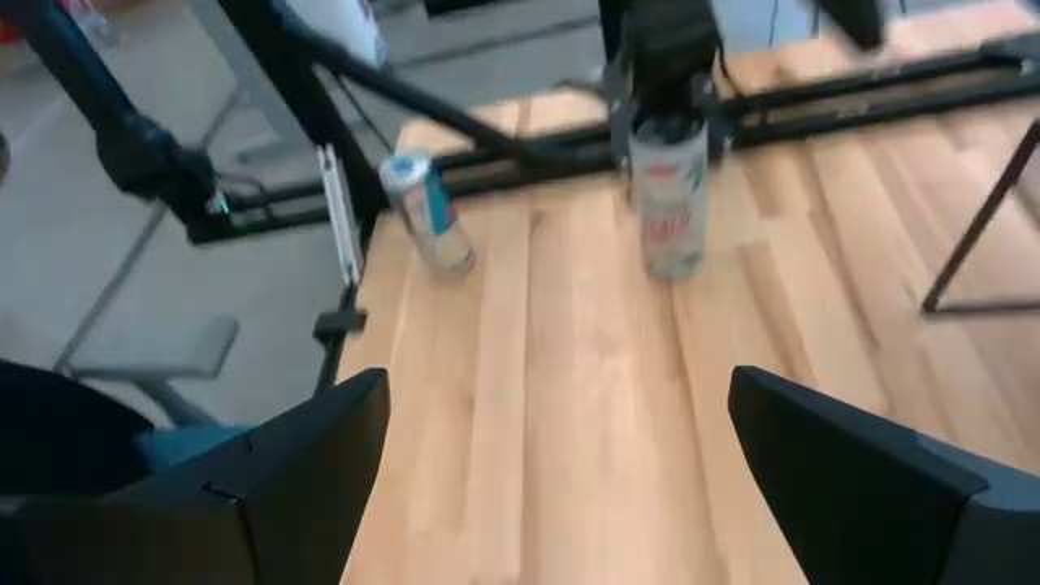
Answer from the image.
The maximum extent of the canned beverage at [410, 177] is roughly 13.5 centimetres.
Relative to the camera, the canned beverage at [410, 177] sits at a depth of 46.6 centimetres.
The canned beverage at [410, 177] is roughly 4.8 centimetres across.
